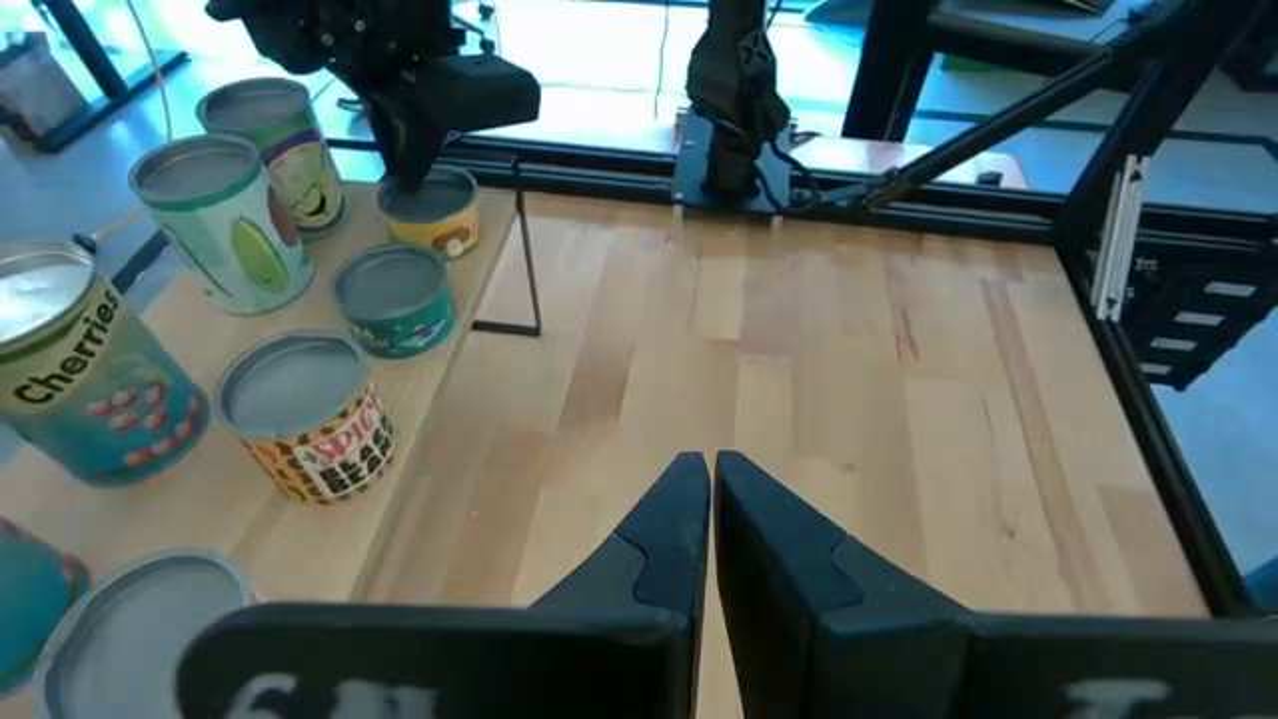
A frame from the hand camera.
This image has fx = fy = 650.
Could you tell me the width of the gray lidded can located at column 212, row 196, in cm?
5.9

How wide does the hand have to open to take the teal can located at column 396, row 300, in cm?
5.7

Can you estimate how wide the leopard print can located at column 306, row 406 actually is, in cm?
5.9

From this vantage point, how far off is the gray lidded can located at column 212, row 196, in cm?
33.6

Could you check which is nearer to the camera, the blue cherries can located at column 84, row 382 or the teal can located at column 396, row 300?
blue cherries can

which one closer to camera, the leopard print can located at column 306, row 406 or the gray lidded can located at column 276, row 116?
leopard print can

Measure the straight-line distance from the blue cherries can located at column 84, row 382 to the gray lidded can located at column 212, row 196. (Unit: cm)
11.5

